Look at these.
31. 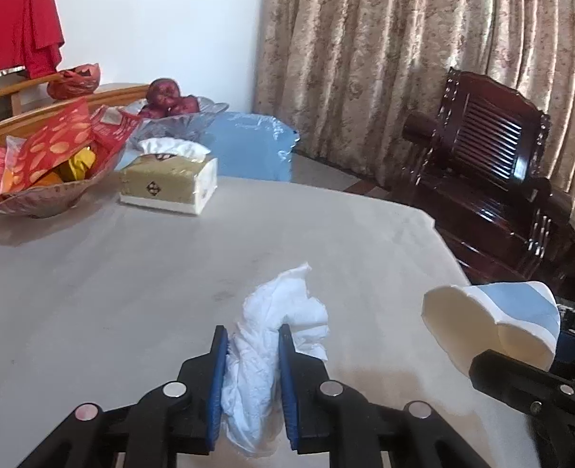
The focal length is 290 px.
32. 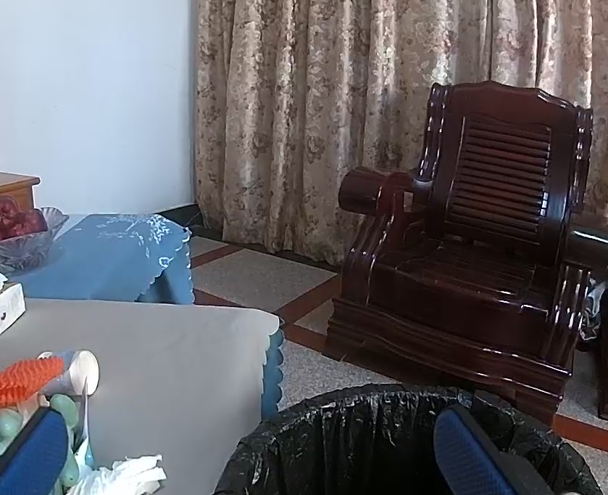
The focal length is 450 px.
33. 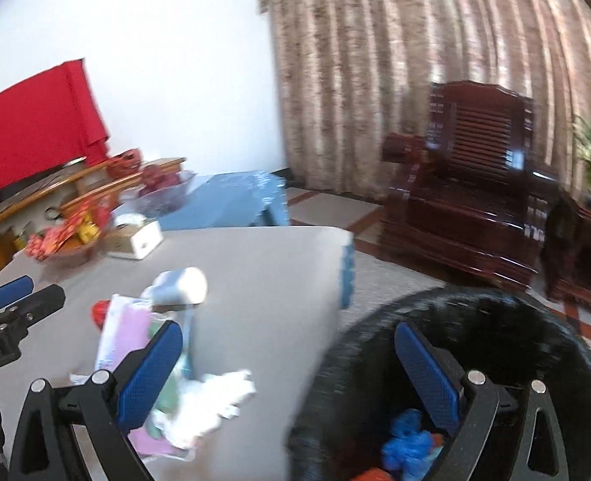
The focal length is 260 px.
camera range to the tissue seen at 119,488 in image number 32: 28.4 cm
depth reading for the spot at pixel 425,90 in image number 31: 158.7 cm
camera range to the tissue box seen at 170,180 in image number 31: 33.5 cm
